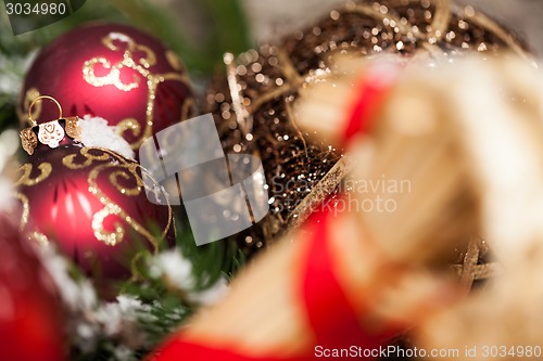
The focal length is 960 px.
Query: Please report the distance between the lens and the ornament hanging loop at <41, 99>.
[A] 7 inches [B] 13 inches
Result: B
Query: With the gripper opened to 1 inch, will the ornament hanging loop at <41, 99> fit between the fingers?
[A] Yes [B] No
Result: A
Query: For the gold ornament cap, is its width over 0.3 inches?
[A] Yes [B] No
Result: A
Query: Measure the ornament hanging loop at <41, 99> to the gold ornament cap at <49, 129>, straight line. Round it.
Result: 1 inch
